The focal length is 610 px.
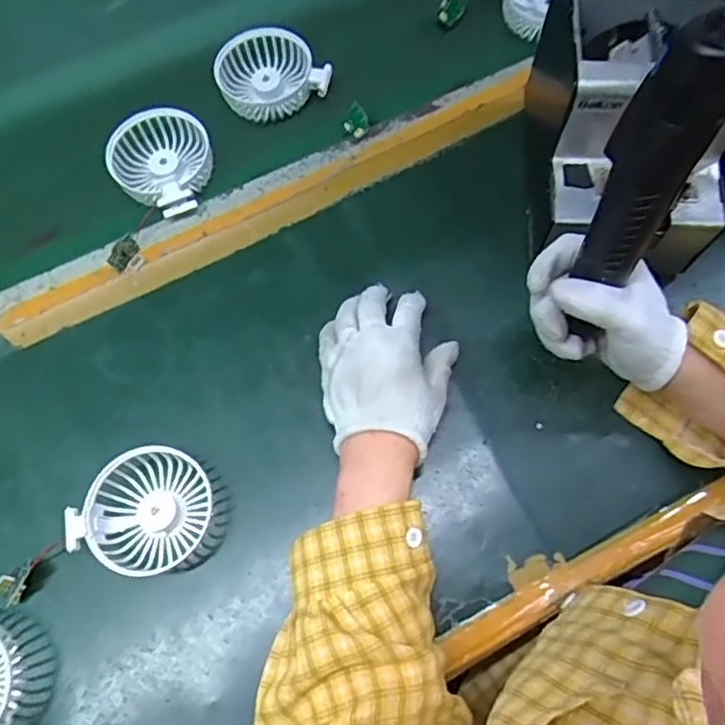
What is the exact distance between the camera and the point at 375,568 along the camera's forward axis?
14.77 inches

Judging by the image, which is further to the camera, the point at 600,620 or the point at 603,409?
the point at 603,409

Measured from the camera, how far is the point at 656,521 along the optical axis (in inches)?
16.81

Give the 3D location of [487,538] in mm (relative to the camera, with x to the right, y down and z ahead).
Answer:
(92, 130, 440)

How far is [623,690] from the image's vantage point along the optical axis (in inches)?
10.04

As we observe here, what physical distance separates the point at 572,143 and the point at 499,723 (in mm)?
373

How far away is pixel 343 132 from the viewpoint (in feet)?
1.850

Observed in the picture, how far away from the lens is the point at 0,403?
0.493 metres

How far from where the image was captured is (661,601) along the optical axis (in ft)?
0.993

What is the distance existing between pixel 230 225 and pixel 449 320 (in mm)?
205

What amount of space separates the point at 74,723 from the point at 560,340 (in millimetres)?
423

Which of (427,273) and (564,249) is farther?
(427,273)

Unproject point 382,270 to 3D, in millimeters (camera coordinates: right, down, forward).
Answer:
(17, -76, 501)

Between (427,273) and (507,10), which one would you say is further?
(507,10)

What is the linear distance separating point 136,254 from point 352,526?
30.0 centimetres

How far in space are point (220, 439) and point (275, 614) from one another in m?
0.139

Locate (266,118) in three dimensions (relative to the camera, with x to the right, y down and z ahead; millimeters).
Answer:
(-87, -223, 567)

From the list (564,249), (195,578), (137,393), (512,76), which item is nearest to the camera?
(564,249)

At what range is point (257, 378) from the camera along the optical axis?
1.631ft

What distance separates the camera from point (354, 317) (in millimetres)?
458

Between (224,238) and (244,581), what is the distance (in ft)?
0.923

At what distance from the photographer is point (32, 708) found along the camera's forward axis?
1.362 feet

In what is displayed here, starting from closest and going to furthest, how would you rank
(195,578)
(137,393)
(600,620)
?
(600,620), (195,578), (137,393)
